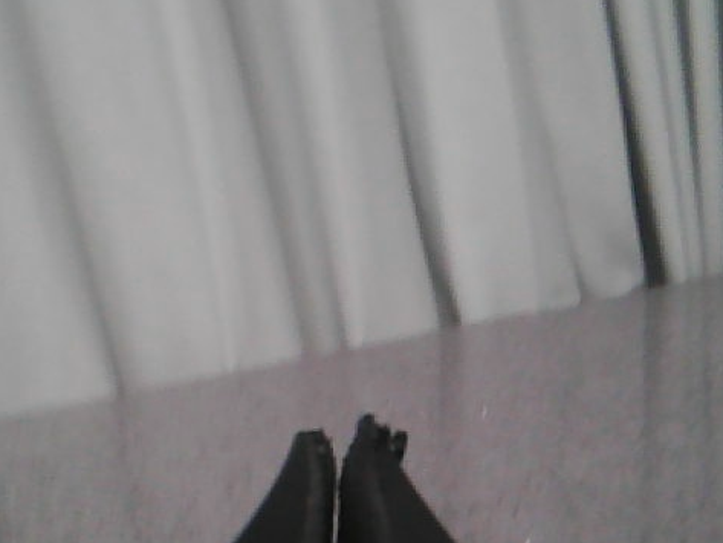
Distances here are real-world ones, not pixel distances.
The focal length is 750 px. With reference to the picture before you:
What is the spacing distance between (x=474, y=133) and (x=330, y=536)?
0.628 metres

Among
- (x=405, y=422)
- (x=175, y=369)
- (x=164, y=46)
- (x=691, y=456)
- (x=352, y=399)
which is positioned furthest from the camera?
(x=175, y=369)

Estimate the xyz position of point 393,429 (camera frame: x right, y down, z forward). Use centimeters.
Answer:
(2.1, 10.3, 49.4)

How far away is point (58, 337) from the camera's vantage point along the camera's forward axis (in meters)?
0.590

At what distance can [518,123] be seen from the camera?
687 mm

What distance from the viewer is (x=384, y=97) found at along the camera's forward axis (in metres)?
0.663

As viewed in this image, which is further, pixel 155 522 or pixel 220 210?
pixel 220 210

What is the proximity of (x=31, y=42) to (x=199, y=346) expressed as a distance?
0.899ft

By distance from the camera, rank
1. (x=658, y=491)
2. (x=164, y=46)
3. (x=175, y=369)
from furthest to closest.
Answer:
(x=175, y=369) > (x=164, y=46) > (x=658, y=491)

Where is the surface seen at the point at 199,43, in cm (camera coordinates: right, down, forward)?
(-12.7, -17.8, 58.8)

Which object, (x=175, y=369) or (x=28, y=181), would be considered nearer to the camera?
(x=28, y=181)

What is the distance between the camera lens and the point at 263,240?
632 mm

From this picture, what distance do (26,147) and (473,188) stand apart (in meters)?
0.380

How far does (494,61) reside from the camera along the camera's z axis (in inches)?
26.50

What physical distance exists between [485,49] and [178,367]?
1.266 ft

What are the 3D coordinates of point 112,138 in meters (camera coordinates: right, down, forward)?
(-0.201, -0.107, 0.603)

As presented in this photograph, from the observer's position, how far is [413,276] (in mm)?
686

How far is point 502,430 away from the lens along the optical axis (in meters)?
0.476

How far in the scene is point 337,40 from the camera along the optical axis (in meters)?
0.624

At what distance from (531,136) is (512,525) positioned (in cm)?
42.3

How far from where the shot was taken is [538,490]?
0.400m

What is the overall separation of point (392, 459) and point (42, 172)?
548mm

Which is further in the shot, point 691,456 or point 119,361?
point 119,361
